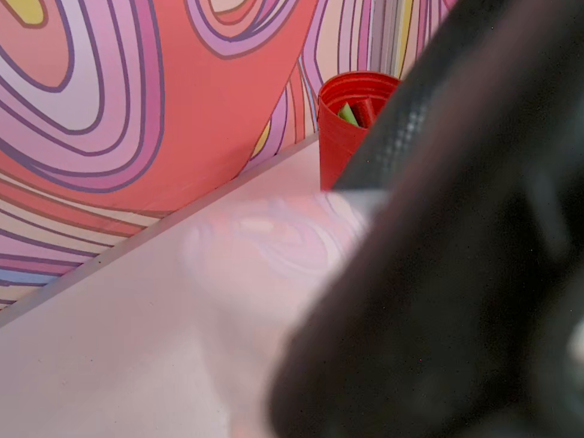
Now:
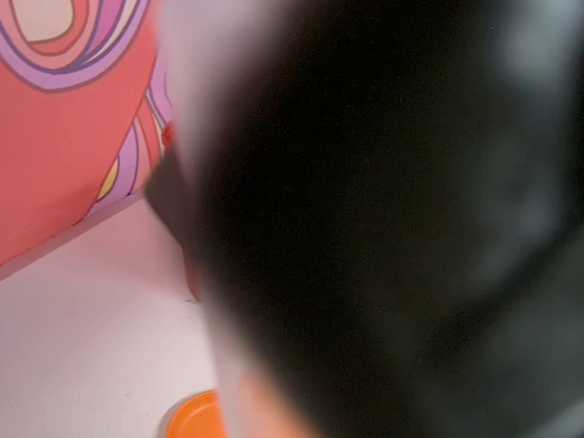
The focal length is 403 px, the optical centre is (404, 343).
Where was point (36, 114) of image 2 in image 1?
[214, 78]
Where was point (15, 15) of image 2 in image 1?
out of view
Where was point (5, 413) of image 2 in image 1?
[178, 332]
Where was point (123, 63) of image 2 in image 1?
[283, 30]
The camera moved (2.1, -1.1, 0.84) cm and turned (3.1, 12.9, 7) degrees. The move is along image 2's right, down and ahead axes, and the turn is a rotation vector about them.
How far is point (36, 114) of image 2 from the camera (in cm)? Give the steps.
Same point in image 1: (214, 78)
Lens distortion: small, but non-square pixels can throw off triangulation
Estimated depth ≈ 40.0 cm
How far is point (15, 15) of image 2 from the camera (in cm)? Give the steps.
Same point in image 1: out of view, so can't triangulate
Estimated depth ≈ 35.8 cm
